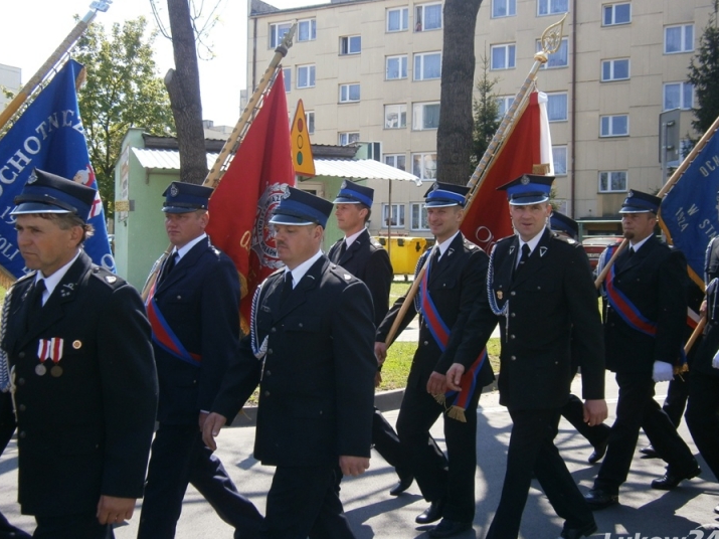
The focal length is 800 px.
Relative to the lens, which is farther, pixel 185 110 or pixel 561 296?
pixel 185 110

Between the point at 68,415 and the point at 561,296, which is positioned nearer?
the point at 68,415

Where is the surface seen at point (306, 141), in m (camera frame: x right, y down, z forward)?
(-0.51, -1.23, 7.68)

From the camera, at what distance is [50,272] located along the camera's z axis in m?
3.04

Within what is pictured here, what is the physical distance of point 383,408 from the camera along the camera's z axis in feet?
27.1

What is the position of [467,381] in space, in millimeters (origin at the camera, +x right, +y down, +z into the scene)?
(656, 684, 4905)

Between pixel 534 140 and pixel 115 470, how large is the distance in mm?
4912

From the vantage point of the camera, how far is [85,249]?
5425 mm

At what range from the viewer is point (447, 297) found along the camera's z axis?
503cm

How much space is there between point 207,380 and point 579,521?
7.42 feet

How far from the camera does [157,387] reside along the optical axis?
9.94 ft

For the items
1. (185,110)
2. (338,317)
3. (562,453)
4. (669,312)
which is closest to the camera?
(338,317)

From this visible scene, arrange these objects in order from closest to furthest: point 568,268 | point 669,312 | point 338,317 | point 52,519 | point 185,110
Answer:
point 52,519 < point 338,317 < point 568,268 < point 669,312 < point 185,110

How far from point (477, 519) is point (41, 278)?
10.7ft

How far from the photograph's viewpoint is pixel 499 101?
35763 mm

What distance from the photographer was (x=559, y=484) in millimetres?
4547

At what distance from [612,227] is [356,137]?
13.5 metres

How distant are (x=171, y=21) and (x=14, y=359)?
648 cm

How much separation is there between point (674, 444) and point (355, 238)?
270cm

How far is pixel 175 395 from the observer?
4.11m

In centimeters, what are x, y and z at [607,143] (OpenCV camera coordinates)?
(1126, -572, 3639)

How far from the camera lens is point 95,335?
2923 mm

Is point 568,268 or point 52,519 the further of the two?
point 568,268
